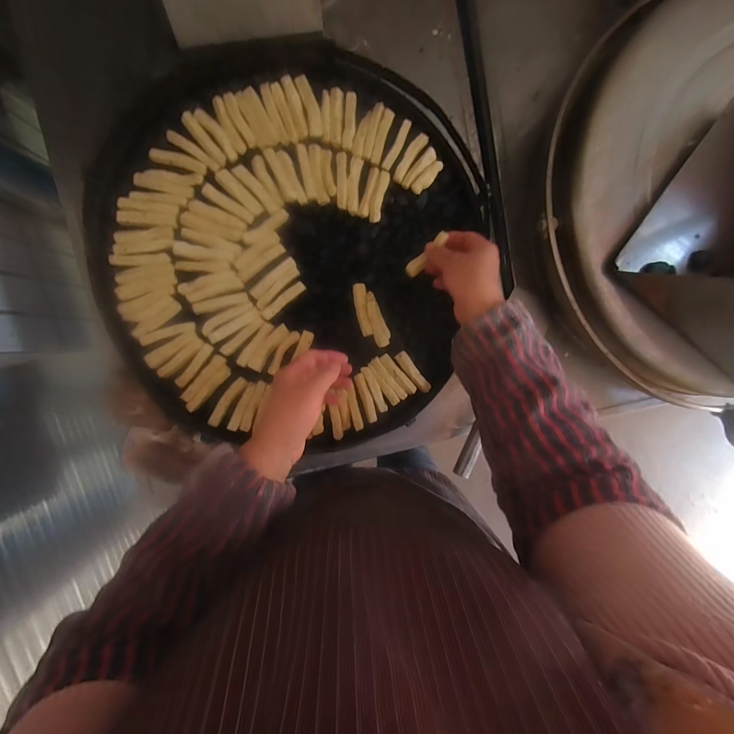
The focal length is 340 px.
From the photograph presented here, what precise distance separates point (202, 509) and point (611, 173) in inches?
24.10

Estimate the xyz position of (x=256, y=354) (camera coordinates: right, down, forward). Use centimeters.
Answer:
(-15.8, -1.8, 48.9)

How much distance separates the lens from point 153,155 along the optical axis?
0.470 metres

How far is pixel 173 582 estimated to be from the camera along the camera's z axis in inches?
10.69

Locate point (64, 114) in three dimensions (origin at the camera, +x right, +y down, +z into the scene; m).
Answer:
(-0.435, -0.363, 0.490)

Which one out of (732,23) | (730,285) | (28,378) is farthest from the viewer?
(28,378)

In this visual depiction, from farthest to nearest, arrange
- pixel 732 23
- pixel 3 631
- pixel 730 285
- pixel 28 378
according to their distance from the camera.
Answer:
pixel 28 378 → pixel 3 631 → pixel 732 23 → pixel 730 285

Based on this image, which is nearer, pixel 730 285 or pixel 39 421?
pixel 730 285

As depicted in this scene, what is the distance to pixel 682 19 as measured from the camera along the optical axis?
43.9 centimetres

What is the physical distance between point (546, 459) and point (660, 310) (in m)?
0.313

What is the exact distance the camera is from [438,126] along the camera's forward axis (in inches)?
19.60

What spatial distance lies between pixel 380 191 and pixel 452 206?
0.375 feet

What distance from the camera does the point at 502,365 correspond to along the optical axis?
0.338 m

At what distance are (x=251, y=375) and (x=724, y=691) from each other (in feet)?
1.604

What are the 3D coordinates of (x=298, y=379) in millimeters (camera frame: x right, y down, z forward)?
(-73, 14, 363)

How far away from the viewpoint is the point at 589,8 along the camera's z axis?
0.566m

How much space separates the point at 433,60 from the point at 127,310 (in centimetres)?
61.3

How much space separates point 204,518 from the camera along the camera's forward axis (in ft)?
0.964

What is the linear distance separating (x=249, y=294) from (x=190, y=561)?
0.336 metres

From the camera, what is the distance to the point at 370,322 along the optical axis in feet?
1.624

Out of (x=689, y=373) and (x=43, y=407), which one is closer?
(x=689, y=373)

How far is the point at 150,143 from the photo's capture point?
18.55 inches

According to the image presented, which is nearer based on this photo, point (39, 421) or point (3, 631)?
point (3, 631)
